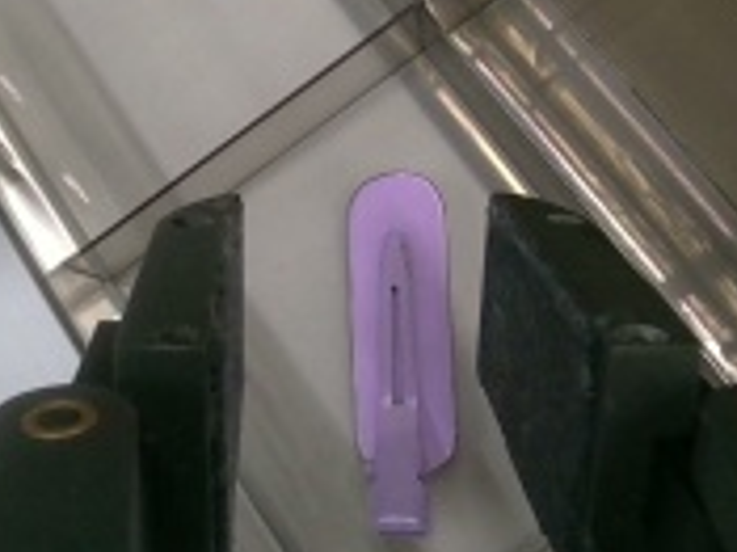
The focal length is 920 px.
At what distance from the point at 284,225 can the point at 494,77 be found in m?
0.041

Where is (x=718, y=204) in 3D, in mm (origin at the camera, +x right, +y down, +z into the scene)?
(52, -11, 142)

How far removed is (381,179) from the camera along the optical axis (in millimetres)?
142

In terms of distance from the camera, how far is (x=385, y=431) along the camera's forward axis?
13.3cm

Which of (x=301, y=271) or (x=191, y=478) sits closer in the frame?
(x=191, y=478)

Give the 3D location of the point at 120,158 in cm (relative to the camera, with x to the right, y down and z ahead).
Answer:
(-4.2, -2.0, 15.0)

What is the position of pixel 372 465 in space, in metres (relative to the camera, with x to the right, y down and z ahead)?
(0.000, 0.027, 0.135)

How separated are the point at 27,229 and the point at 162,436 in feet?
0.291

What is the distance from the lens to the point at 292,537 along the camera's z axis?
14.0 cm

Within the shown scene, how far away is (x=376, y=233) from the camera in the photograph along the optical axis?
142 mm

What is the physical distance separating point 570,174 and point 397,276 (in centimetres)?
3.1

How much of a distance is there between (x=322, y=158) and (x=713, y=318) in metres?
0.064

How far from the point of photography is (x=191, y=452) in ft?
0.234

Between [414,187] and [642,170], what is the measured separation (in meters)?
0.035

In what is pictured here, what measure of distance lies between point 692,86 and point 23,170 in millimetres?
109

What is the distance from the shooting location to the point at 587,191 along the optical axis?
144 millimetres

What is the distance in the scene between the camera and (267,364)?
0.143 metres

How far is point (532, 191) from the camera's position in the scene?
144 millimetres

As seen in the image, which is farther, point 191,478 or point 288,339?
point 288,339

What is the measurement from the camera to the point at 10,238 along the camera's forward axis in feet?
0.452
